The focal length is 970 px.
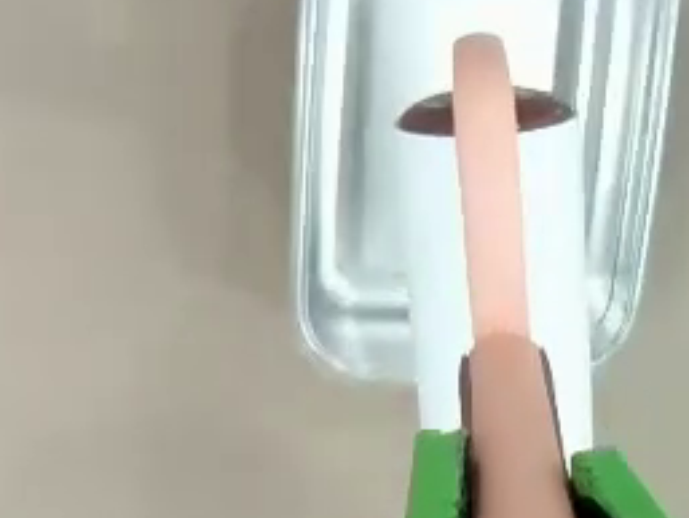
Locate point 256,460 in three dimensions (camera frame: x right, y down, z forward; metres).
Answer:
(-0.040, 0.087, 0.420)

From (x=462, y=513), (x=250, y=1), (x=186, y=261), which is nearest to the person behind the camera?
(x=462, y=513)

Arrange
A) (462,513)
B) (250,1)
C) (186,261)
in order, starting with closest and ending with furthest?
(462,513) → (250,1) → (186,261)

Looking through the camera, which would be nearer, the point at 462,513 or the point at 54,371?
the point at 462,513

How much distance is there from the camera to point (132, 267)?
387 millimetres

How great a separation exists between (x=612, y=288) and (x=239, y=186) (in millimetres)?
150

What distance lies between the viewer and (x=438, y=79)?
372 mm

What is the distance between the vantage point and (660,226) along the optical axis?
0.402m

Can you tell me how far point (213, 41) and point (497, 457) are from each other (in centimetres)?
25.3

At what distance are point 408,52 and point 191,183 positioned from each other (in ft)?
0.323

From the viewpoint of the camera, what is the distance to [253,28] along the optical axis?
0.361m

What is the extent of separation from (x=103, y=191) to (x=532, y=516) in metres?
0.277

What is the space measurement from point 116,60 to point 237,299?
107mm

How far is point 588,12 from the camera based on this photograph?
365 mm

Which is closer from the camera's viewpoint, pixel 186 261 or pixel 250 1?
pixel 250 1

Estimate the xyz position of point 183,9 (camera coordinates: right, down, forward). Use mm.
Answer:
(-62, -92, 356)

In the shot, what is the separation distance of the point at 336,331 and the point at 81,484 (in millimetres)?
150

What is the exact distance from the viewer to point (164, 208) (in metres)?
0.381

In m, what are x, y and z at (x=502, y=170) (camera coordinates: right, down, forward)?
(0.029, -0.017, 0.179)

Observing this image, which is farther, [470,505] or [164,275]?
[164,275]

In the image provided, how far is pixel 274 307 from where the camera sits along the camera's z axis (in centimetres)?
39.8

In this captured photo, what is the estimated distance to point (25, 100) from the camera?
0.362 m

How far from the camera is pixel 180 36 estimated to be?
36.0 centimetres
